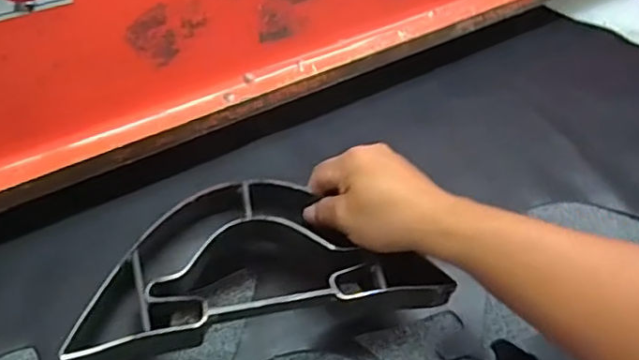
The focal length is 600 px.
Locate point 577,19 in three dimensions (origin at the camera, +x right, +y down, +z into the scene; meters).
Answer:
(0.351, -0.219, 0.819)

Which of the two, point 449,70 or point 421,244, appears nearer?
point 421,244

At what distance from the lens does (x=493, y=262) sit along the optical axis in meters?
0.38

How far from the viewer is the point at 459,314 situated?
1.638ft

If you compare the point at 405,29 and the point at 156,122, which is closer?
the point at 156,122

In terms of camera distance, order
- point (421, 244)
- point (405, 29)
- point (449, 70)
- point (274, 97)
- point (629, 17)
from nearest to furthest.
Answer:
point (421, 244)
point (274, 97)
point (405, 29)
point (449, 70)
point (629, 17)

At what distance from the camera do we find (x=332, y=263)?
1.640ft

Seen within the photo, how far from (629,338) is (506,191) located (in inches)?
11.00

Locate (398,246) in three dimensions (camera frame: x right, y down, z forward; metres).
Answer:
(0.054, 0.045, 0.412)

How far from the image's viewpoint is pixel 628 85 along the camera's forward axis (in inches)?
28.12

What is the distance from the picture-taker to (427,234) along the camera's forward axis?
1.307ft

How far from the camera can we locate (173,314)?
0.40 m

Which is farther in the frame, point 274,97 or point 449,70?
point 449,70

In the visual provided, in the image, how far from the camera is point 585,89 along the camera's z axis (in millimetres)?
703

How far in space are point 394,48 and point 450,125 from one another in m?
0.11

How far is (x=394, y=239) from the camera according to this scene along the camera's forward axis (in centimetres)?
41.0

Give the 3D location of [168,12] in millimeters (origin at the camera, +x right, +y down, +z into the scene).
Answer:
(-117, -130, 455)

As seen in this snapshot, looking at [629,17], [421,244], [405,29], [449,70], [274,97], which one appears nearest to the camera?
[421,244]

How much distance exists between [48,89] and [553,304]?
409mm

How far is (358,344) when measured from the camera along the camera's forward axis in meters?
0.47

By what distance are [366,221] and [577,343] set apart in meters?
0.15

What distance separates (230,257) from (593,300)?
0.919 feet

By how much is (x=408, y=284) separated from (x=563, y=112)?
1.175 feet
